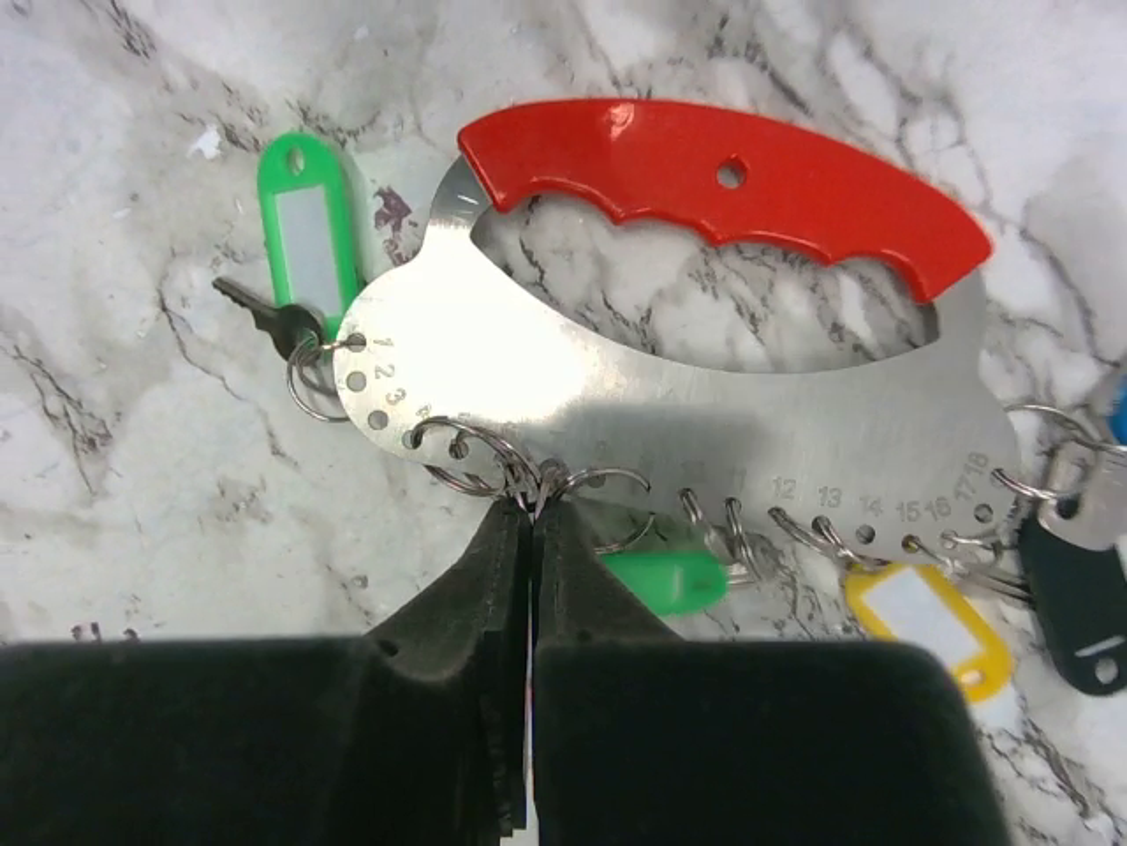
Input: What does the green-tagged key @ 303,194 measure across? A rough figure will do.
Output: 20 mm
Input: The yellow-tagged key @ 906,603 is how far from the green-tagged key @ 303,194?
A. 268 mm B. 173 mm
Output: B. 173 mm
